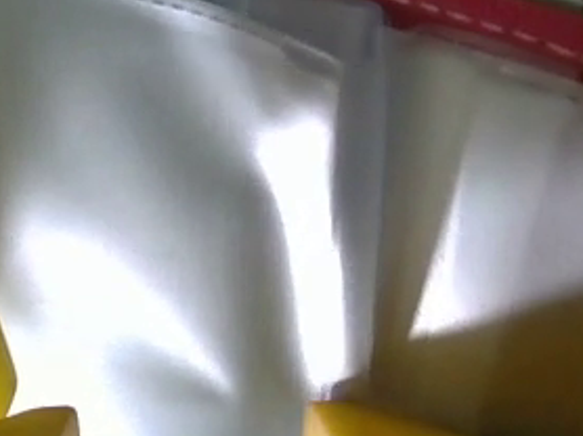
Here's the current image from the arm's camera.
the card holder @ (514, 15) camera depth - 7 centimeters.
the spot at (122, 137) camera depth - 9 centimeters.
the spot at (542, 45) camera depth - 7 centimeters.
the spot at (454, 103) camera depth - 8 centimeters.
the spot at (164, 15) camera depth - 8 centimeters.
